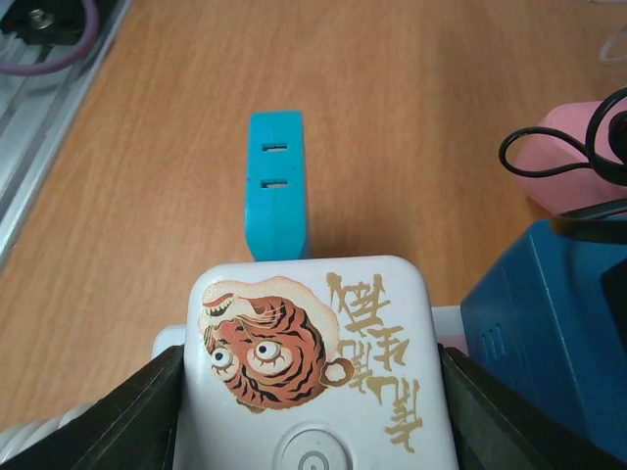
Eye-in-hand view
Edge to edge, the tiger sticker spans 2.8 cm.
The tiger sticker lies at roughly 8.2 cm from the camera.
